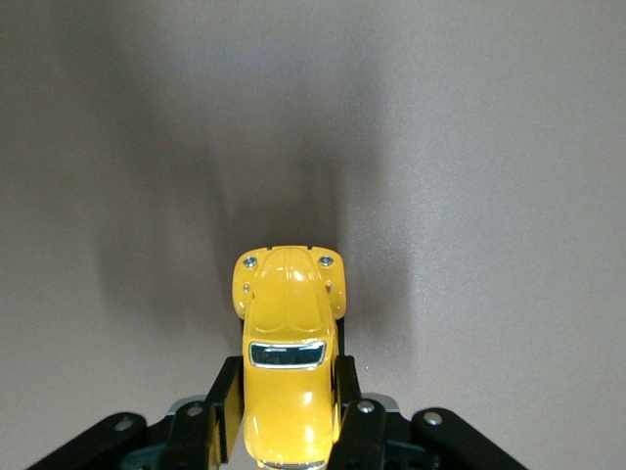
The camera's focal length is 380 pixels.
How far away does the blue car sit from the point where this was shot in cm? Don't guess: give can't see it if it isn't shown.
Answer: can't see it
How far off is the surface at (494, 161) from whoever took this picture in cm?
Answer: 15.8 centimeters
